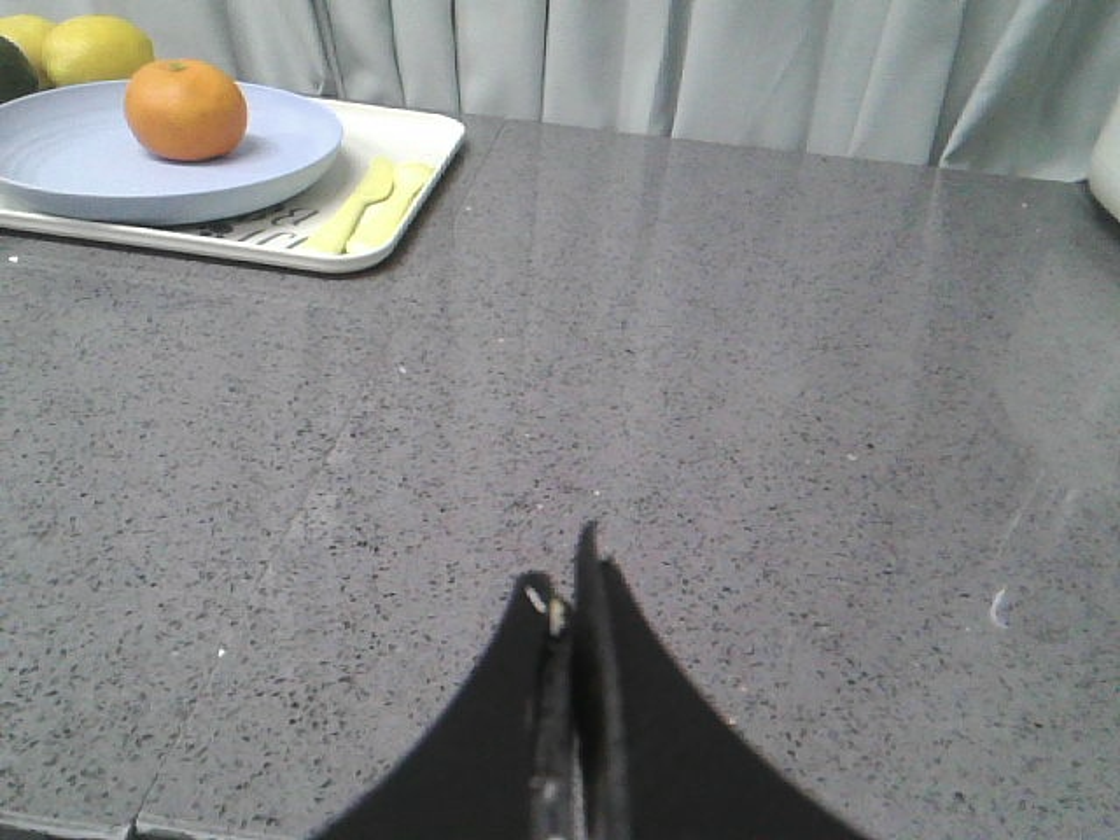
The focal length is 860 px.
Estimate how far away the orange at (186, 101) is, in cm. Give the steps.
True size ≈ 6.3 cm
Edges: (186, 60), (186, 160)
Apparent size = 160 − 60 = 100 px
Distance = focal length × true size ÷ apparent size = 860 × 6.3 ÷ 100 = 54.2 cm
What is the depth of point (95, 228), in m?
0.480
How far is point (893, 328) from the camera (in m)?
0.492
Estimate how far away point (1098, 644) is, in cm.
31.1
